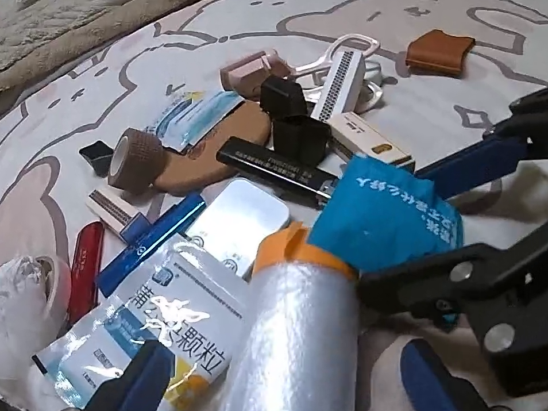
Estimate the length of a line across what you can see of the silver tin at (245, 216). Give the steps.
Physical span ≈ 4.3 cm
Edges: (214, 257), (265, 191)
Span in the image = √((265 − 214)² + (257 − 191)²) = 83 px
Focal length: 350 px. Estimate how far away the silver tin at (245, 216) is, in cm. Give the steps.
Distance = focal length × physical span / span in the image = 350 × 4.3 / 83 = 18.1 cm
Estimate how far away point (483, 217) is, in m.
0.155
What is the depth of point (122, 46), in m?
0.479
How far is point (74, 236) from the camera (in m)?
0.232
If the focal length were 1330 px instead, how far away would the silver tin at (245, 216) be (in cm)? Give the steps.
Distance = focal length × physical span / span in the image = 1330 × 4.3 / 83 = 68.9 cm
